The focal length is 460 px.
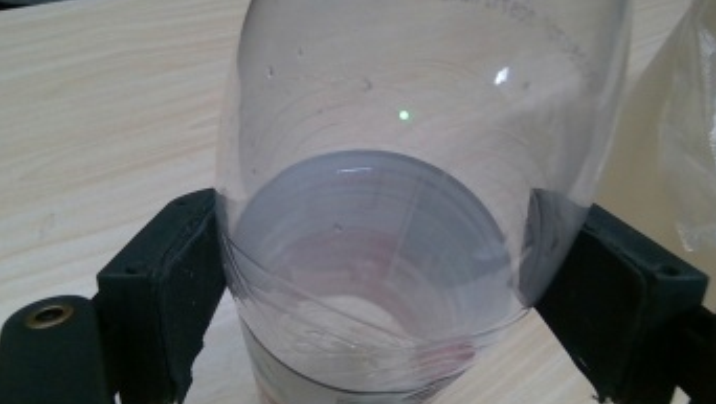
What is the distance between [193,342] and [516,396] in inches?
7.16

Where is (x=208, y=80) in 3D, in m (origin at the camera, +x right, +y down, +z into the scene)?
(-0.107, -0.086, 0.318)

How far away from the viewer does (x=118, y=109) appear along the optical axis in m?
0.291

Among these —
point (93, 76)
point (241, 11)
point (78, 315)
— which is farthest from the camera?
point (241, 11)

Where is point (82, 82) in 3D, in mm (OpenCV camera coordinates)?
(-189, -82, 302)

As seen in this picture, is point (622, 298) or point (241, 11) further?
point (241, 11)

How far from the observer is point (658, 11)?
1.489 feet

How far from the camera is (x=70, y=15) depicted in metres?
0.343

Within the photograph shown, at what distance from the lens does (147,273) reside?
0.216ft

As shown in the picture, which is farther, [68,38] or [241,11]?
[241,11]

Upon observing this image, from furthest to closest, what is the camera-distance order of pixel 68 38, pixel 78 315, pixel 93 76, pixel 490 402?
pixel 68 38
pixel 93 76
pixel 490 402
pixel 78 315

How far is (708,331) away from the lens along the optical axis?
7.0 cm

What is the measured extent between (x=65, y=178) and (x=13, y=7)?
150.0 cm

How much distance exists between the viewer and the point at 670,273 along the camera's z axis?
0.072 meters

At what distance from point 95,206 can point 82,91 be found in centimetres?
10.1

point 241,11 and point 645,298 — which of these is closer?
point 645,298

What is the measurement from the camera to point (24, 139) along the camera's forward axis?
0.268 m

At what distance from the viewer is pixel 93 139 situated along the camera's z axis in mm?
274

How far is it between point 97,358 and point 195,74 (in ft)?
0.985

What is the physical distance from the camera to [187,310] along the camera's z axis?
0.076m

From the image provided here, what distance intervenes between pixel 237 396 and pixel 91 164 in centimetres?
16.4

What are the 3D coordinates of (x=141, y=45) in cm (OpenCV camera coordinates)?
(-16.3, -11.8, 33.2)

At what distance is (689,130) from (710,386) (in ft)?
0.530
